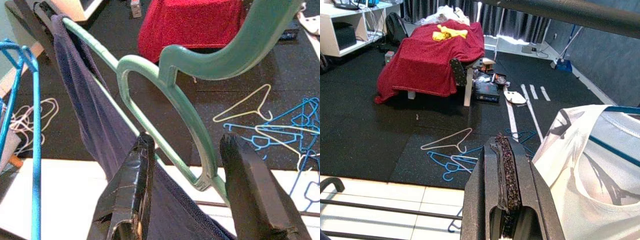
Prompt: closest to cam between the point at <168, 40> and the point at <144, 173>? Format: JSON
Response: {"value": "point at <144, 173>"}

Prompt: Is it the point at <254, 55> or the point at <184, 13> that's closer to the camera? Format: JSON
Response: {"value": "point at <254, 55>"}

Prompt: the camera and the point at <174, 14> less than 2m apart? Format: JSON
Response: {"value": true}

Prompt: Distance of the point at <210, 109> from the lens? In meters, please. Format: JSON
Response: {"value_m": 1.072}

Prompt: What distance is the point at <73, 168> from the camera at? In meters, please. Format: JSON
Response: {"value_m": 1.011}

